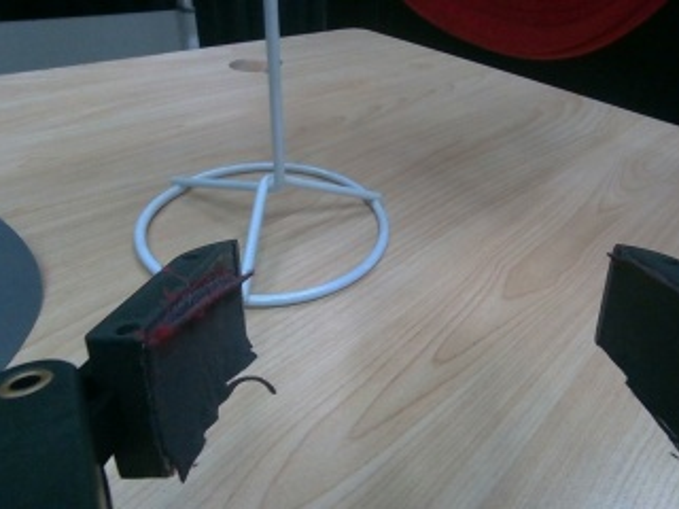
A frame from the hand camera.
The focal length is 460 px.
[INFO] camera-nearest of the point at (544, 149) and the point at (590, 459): The point at (590, 459)
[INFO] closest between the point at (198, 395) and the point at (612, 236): The point at (198, 395)
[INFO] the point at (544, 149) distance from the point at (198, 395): 368 mm
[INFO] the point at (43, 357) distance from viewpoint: 190 mm
